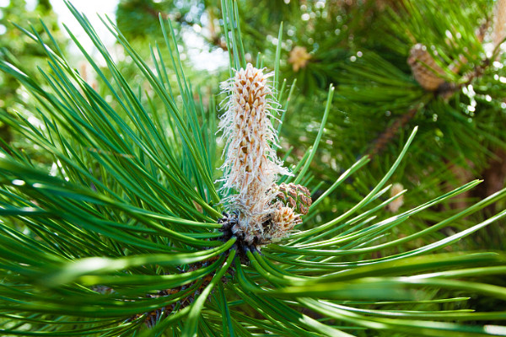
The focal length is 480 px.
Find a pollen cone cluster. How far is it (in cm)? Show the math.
Position in the image: (249, 150)
Edges: (249, 64), (252, 241)
Span in pixels = sqrt((252 - 249)**2 + (241 - 64)**2) = 177 px
Physical span ~ 9.3 cm
Depth = focal length * physical span / span in pixels = 480 * 9.3 / 177 = 25.2 cm
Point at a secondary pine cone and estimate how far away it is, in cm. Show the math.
Position in the image: (425, 67)
Edges: (413, 45), (436, 89)
Span in pixels = sqrt((436 - 413)**2 + (89 - 45)**2) = 50 px
Physical span ~ 4.6 cm
Depth = focal length * physical span / span in pixels = 480 * 4.6 / 50 = 44.2 cm
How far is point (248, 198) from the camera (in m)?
0.256
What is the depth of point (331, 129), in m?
0.482
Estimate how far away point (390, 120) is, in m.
0.489
